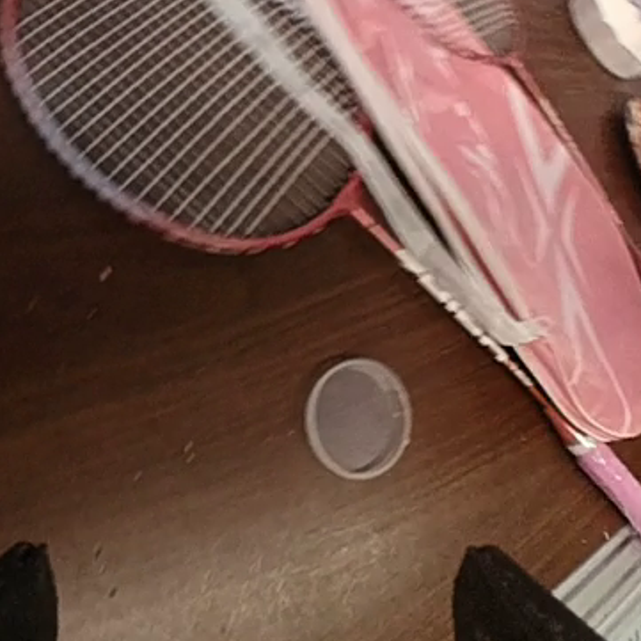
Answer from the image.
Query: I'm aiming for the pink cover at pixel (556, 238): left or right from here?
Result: right
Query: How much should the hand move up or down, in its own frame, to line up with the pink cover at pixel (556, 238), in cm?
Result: 6.5 centimeters down
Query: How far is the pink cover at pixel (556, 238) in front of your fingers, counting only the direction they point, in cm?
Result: around 34.5 centimeters
